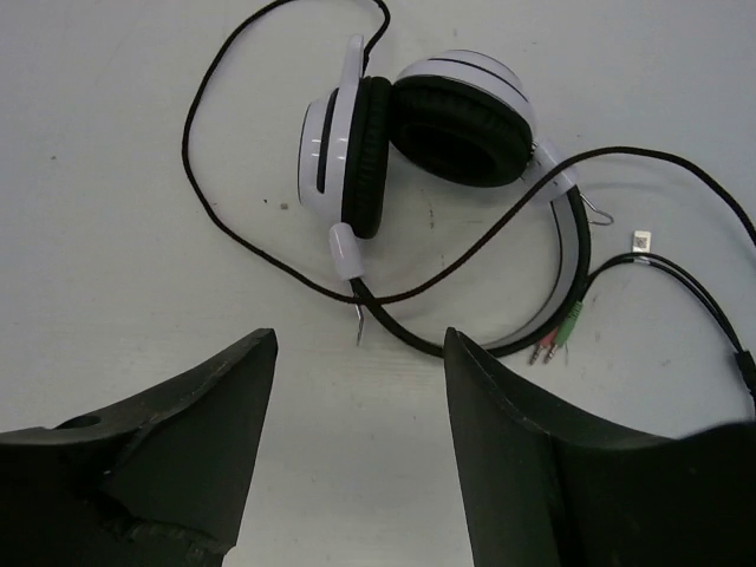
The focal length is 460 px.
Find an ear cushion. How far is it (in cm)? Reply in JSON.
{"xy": [450, 126], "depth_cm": 26.5}
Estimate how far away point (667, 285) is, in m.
0.317
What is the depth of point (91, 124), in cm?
40.2
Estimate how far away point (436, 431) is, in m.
0.310
